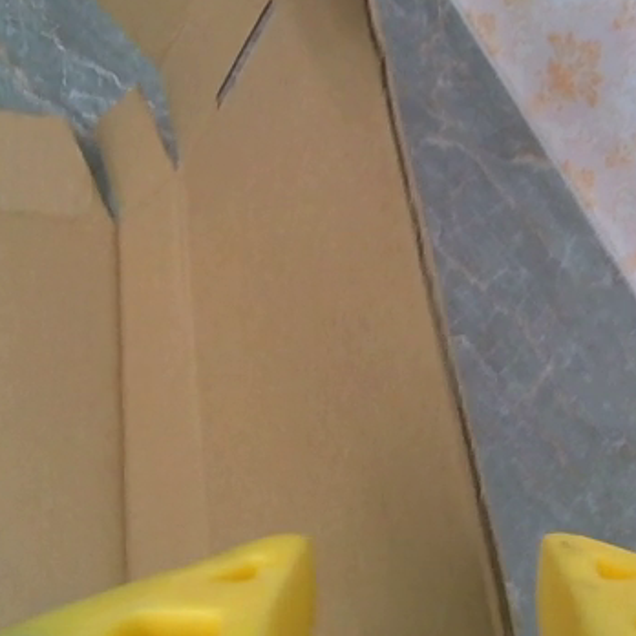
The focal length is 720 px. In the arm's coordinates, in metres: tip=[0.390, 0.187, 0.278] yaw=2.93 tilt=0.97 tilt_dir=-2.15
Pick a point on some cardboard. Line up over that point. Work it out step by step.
Cardboard: at (83, 404)
Spot straight below the gripper: (147, 605)
Offset right in the image ~ -0.039 m
Offset up in the image ~ 0.078 m
Image right, in the arm's axes = (cos(yaw), sin(yaw)) = (cos(2.93), sin(2.93)) = (-0.978, 0.210)
Image up, in the arm's axes = (-sin(yaw), cos(yaw)) = (-0.210, -0.978)
Move = offset right * image right + offset up * image up = -0.039 * (-0.978, 0.210) + 0.078 * (-0.210, -0.978) = (0.022, -0.084) m
Goal = tip + move = (0.390, 0.187) + (0.022, -0.084) = (0.412, 0.103) m
Distance to move = sqrt(0.022**2 + (-0.084)**2) = 0.087 m
Lined up before moving (within 0.02 m)? 0.087 >= 0.02, so no
